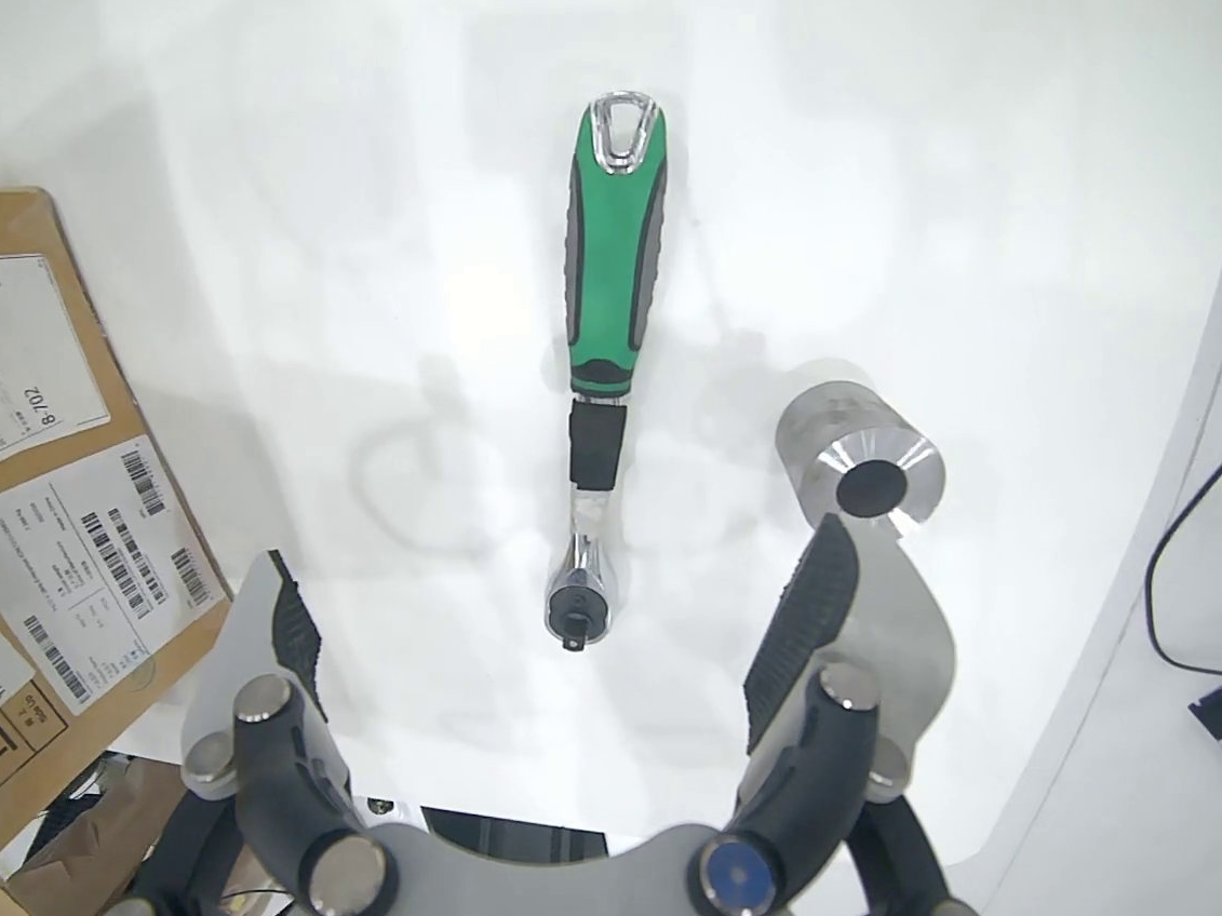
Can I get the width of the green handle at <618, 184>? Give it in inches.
around 1.1 in

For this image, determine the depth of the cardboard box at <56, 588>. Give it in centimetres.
around 21.7 cm

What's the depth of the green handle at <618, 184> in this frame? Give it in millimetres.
around 146 mm

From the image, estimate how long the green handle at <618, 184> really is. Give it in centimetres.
around 9.1 cm

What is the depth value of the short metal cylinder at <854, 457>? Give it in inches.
around 5.8 in

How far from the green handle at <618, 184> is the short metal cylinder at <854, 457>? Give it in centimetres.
around 10.3 cm

